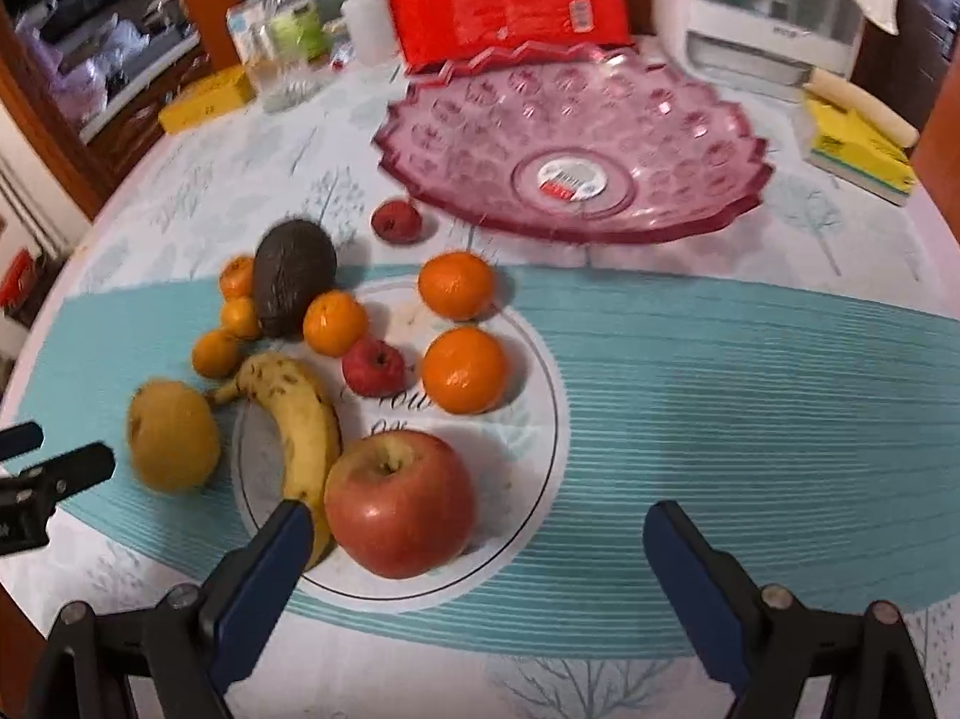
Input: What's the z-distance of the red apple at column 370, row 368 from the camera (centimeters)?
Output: 22.8
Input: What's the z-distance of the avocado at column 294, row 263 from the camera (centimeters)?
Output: 24.9
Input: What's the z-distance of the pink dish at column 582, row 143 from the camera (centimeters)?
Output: 33.5
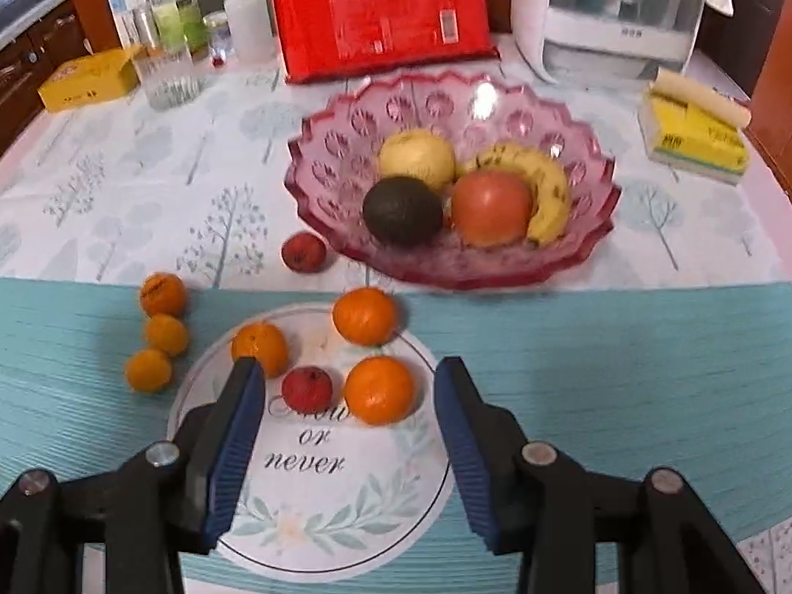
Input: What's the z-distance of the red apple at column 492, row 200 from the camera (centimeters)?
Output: 33.6
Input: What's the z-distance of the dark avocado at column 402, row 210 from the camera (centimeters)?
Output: 31.9
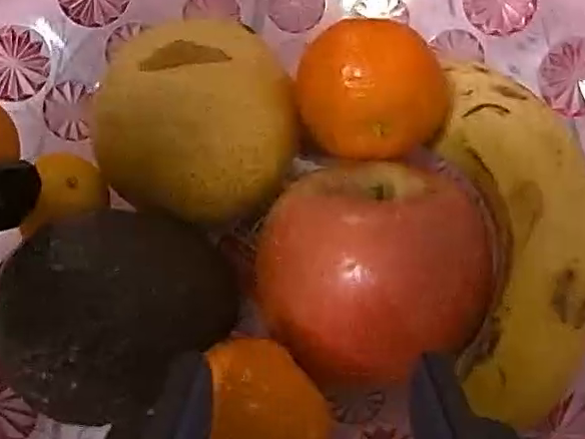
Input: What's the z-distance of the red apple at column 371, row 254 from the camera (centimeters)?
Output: 15.2
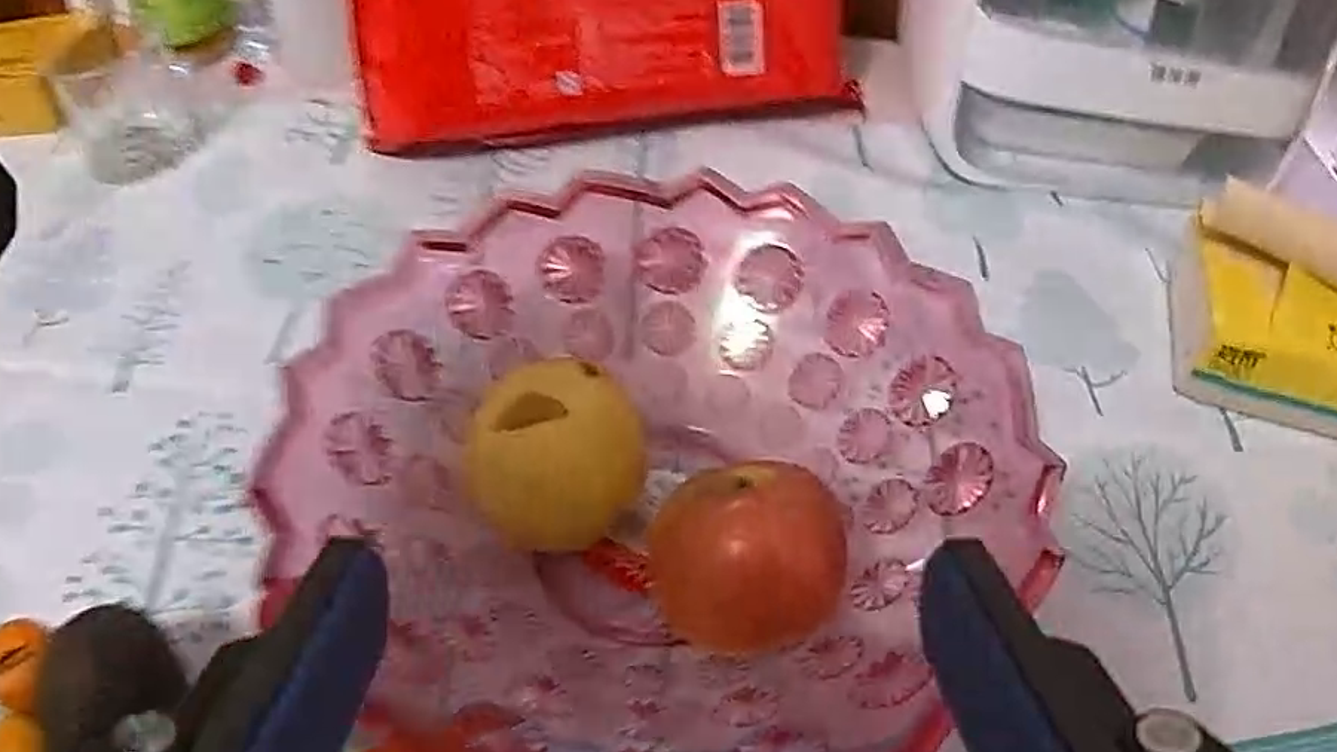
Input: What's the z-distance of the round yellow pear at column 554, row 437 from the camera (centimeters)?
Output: 31.0
